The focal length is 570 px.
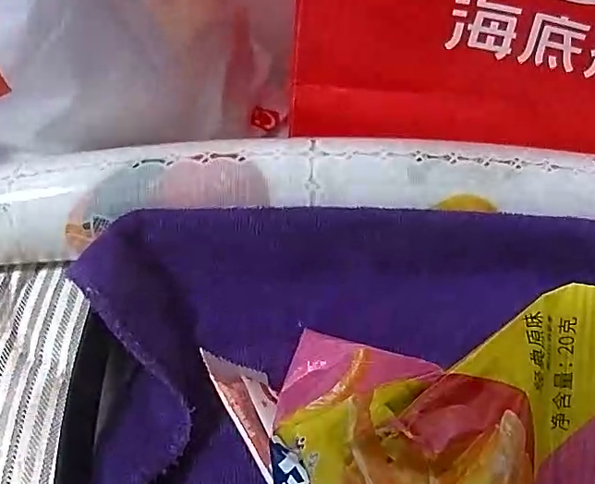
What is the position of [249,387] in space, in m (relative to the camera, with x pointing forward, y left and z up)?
(0.169, 0.015, -0.043)

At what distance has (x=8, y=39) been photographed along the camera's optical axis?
0.193 metres

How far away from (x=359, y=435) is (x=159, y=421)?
0.095 metres

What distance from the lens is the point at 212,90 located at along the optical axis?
268 mm

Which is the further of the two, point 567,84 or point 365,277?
point 567,84

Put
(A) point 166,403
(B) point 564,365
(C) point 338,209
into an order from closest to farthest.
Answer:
(B) point 564,365 < (A) point 166,403 < (C) point 338,209

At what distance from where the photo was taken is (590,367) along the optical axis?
0.291 ft

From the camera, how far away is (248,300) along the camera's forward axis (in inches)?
8.40

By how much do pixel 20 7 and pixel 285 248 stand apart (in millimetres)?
143

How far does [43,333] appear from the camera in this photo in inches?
8.59

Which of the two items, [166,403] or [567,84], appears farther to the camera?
[567,84]

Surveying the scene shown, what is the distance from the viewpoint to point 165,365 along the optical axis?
0.178m

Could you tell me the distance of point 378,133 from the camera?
26.8cm

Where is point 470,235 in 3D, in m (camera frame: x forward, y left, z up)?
(0.216, -0.067, 0.004)

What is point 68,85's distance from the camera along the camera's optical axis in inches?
8.48

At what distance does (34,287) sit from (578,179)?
24.1 centimetres

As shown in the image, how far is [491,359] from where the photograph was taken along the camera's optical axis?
0.095 metres

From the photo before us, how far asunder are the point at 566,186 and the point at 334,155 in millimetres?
97

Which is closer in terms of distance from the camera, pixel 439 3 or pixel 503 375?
pixel 503 375

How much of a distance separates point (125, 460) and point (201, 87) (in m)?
0.171

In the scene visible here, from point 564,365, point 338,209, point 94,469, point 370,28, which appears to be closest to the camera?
point 564,365

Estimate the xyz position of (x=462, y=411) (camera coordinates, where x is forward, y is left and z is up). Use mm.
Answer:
(91, -28, -29)

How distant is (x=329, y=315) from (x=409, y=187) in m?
0.058
